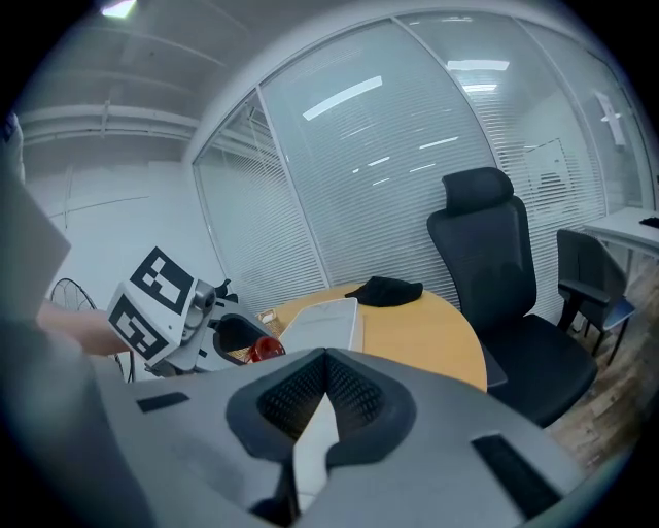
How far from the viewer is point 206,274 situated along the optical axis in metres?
1.257

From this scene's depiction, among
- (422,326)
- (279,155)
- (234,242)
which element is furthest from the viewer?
(234,242)

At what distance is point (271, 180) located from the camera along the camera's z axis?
90.5 centimetres

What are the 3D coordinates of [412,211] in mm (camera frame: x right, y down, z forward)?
(394, -269, 668)

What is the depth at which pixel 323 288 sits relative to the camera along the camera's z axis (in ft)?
3.171

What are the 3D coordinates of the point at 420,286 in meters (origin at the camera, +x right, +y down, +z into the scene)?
(0.296, 0.058, 0.464)

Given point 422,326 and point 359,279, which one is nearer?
point 422,326

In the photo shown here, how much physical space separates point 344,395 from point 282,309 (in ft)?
2.683

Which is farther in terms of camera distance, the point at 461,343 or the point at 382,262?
the point at 382,262

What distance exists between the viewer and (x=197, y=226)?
4.043ft

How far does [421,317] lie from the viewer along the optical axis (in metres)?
0.388

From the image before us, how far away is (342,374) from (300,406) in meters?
0.031

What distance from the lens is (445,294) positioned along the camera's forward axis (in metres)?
0.699

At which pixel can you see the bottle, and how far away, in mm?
(265,348), 179 mm

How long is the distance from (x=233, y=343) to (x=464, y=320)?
0.481 metres

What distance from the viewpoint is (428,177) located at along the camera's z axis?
592mm

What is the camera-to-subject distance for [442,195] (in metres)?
0.590

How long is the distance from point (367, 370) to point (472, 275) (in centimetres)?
67.2
